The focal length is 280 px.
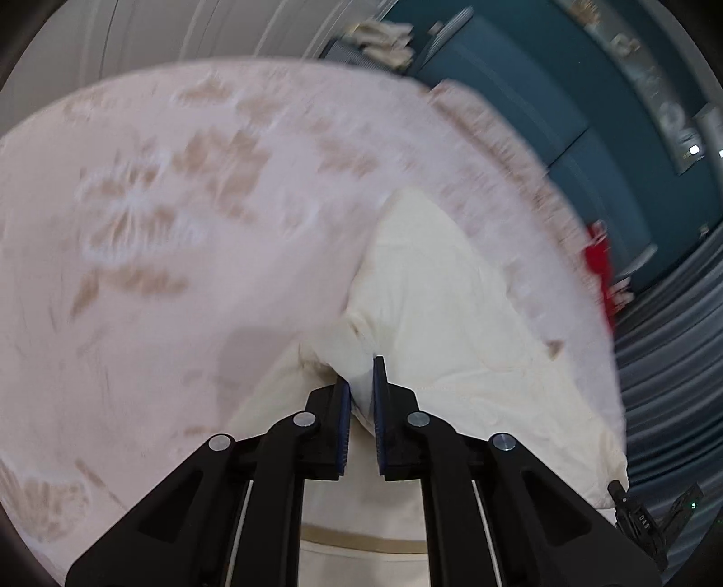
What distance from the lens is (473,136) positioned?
98.9 cm

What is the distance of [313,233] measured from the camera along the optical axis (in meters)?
0.227

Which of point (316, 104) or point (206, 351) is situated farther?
point (316, 104)

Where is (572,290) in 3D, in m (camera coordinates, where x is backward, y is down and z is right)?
(-0.819, -0.013, 0.784)

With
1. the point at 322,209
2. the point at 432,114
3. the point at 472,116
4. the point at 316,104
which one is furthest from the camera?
the point at 472,116

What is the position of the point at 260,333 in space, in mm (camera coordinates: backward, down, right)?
(-163, 24, -62)

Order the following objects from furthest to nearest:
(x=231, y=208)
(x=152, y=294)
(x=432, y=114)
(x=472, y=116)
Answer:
(x=472, y=116)
(x=432, y=114)
(x=231, y=208)
(x=152, y=294)

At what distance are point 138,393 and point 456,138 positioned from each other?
39.32 inches

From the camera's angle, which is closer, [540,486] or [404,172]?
[540,486]

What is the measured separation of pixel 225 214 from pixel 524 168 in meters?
1.283

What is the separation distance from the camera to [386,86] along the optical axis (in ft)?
2.243

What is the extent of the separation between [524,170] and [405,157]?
94.1cm

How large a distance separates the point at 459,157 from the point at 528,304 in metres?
0.459

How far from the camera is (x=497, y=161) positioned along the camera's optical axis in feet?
3.356

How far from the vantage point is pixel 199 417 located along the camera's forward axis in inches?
4.64

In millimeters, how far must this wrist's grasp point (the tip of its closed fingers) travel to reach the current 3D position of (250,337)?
72

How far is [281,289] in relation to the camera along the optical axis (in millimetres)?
186

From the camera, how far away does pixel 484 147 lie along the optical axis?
3.298ft

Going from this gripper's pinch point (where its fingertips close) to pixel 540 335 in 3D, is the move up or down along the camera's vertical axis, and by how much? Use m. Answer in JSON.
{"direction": "down", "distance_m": 0.040}

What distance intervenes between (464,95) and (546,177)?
23.54 inches

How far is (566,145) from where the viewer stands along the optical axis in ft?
3.593

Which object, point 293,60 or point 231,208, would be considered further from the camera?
point 293,60

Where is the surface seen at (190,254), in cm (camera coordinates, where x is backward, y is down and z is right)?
(-15.5, -2.6, -11.0)

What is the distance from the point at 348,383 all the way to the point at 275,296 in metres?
0.102

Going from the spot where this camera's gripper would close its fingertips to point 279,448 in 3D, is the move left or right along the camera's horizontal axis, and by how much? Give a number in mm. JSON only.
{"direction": "left", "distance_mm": 21}

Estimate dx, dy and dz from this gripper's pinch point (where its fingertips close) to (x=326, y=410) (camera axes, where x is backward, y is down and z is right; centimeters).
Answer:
(4.8, 0.2, -1.1)

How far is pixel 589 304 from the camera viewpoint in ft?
3.370
